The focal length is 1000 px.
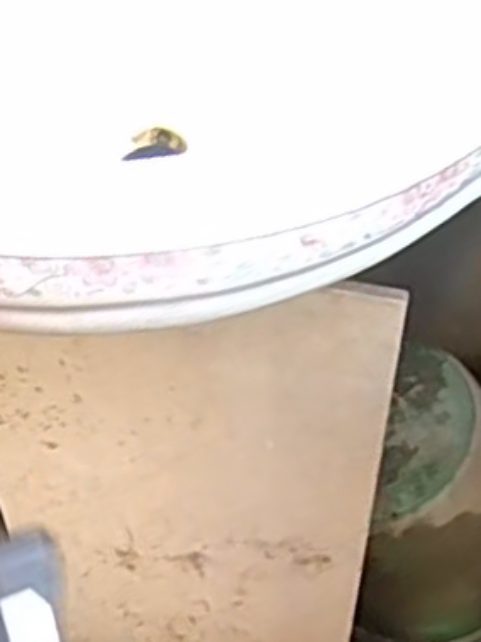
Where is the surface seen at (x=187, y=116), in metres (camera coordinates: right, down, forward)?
(-0.034, -0.131, 0.639)

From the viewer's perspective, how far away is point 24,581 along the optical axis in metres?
0.341

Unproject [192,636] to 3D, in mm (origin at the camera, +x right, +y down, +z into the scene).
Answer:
(-44, 289, 923)

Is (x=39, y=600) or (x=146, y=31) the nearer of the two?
(x=39, y=600)

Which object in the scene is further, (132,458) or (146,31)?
(132,458)

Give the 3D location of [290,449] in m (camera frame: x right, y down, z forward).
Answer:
(0.035, 0.088, 0.688)

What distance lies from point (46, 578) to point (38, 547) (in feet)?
0.035

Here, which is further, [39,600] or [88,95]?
[88,95]

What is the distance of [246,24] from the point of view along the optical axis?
0.615 metres

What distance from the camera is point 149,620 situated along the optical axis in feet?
3.033

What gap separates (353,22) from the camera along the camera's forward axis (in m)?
0.598

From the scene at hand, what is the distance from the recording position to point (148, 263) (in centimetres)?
35.2

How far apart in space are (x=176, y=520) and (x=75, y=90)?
1.131 feet

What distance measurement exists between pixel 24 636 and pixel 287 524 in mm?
447

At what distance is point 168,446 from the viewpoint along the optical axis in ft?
2.335

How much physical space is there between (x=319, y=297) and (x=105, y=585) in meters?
0.431

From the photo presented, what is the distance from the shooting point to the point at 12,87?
0.620m

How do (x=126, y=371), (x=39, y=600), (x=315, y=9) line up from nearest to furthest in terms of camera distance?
(x=39, y=600) < (x=315, y=9) < (x=126, y=371)

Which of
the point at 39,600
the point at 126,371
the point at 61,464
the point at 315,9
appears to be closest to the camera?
the point at 39,600

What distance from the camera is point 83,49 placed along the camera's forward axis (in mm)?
621

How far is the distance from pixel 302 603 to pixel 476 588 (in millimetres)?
221

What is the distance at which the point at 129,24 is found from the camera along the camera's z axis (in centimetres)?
61.9

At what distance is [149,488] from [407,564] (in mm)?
284
